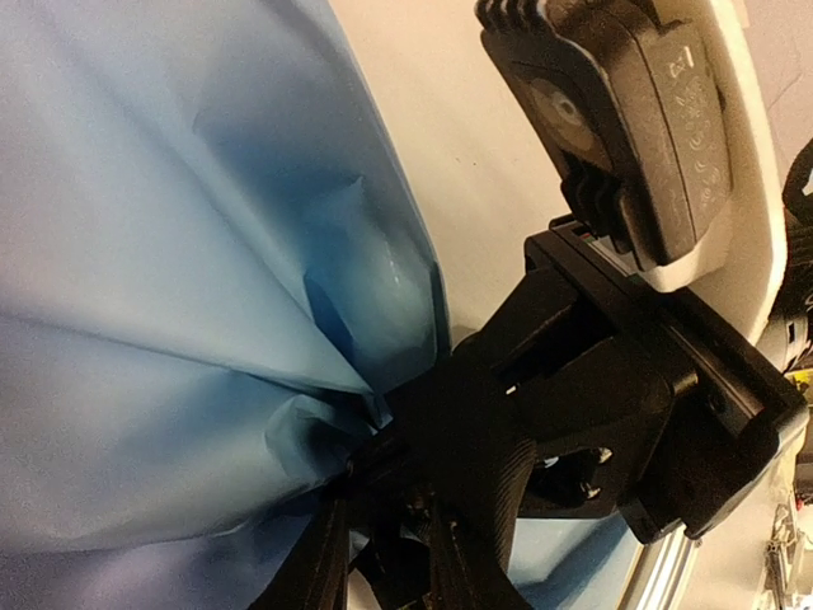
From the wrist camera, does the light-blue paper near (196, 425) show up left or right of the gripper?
left
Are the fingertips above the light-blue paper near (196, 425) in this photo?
no
